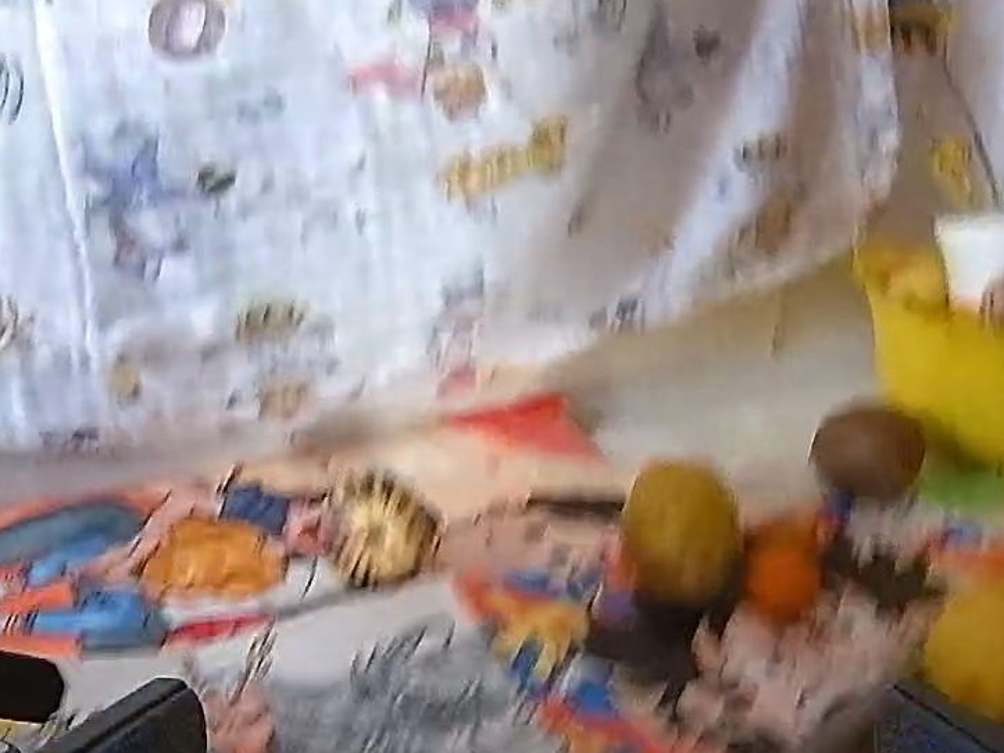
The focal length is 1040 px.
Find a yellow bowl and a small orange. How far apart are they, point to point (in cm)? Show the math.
Yellow bowl: at (994, 392), depth ≈ 53.3 cm
Small orange: at (778, 568), depth ≈ 43.8 cm
Difference across the image ≈ 16.8 cm
Depth difference = 53.3 - 43.8 = 9.5 cm
Distance = √(difference across the image² + depth difference²) = √(16.8² + 9.5²) = 19.3 cm
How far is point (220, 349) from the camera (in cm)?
48.2
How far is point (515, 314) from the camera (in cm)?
55.9
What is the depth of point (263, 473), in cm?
55.5
